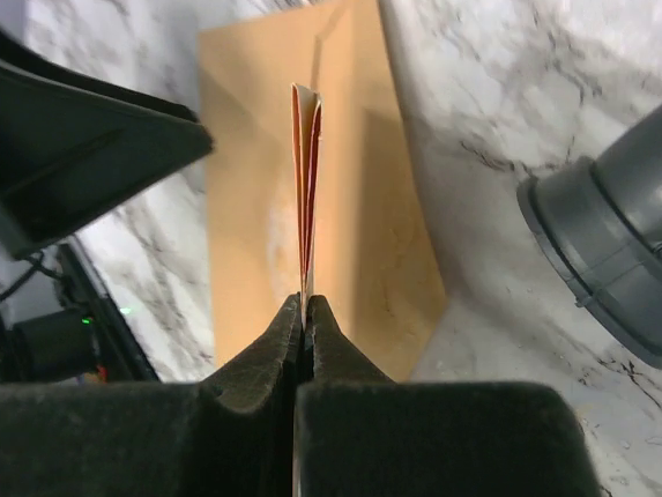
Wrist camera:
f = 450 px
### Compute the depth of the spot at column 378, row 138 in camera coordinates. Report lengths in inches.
7.1 inches.

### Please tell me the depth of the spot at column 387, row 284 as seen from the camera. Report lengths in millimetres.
191 millimetres.

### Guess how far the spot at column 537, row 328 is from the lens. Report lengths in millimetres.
153 millimetres.

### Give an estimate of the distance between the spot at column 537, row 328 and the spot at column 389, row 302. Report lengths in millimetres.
59 millimetres.

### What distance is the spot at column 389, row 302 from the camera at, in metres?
0.192 metres.

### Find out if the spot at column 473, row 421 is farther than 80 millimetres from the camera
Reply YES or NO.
NO.

